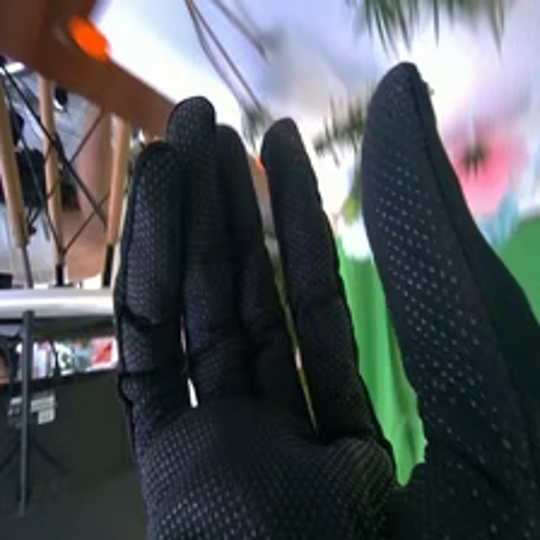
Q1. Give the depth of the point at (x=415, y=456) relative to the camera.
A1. 1.176m

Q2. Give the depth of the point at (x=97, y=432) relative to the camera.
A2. 0.652m

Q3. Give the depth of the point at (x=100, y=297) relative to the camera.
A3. 0.568m

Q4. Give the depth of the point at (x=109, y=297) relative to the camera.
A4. 0.584m

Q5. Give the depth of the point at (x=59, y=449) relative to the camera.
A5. 0.603m

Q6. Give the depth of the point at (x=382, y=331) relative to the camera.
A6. 1.287m

